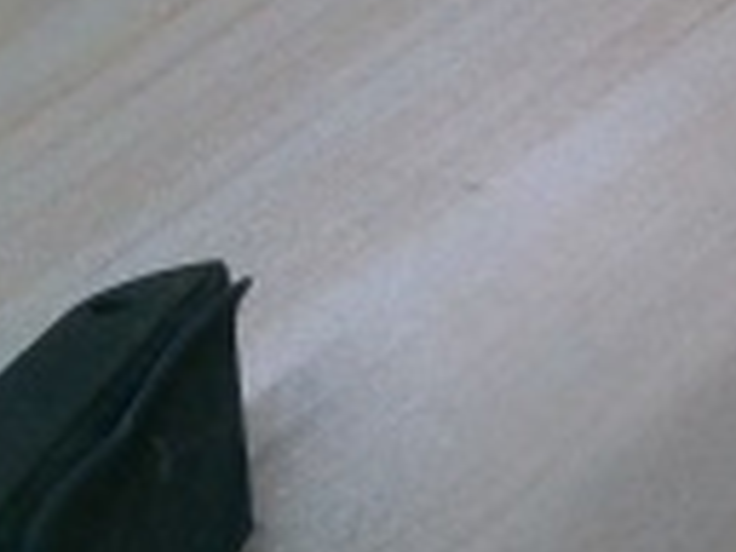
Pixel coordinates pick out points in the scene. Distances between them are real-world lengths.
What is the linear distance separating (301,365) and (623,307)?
3.1cm

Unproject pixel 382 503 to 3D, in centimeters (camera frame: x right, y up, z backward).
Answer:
(0.2, -2.0, -11.2)

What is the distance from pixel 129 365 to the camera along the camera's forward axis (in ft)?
0.258

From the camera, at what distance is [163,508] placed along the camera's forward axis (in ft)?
0.264

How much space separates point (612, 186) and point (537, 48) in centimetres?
1.8

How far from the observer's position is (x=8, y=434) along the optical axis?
72mm

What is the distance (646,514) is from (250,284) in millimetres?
43

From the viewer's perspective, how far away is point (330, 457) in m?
0.114

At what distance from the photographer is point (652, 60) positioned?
13.1 centimetres

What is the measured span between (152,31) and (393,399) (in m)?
0.046

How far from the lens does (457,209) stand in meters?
0.124

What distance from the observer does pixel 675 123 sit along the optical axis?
0.128 meters

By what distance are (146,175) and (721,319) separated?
0.058m

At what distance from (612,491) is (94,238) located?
54 millimetres

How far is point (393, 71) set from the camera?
13.0cm

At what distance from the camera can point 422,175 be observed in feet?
0.411

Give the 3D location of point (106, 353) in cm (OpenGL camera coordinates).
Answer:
(-1.5, -0.5, -7.9)

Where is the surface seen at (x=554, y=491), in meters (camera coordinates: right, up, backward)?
(0.017, -0.020, -0.113)
